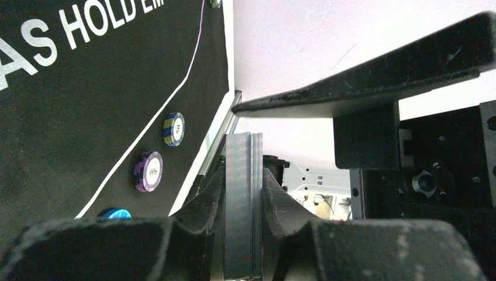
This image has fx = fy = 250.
What is the forward (approach-axis) distance from the jaw tips to the yellow-and-blue chip at (174, 119)?
(A) 432 millimeters
(B) 123 millimeters
(C) 65 millimeters
(D) 230 millimeters
-> (B) 123 millimeters
State the lateral offset of the yellow-and-blue chip at (174, 119) with respect to the gripper tips.
(A) 84 millimeters right
(B) 84 millimeters left
-> (B) 84 millimeters left
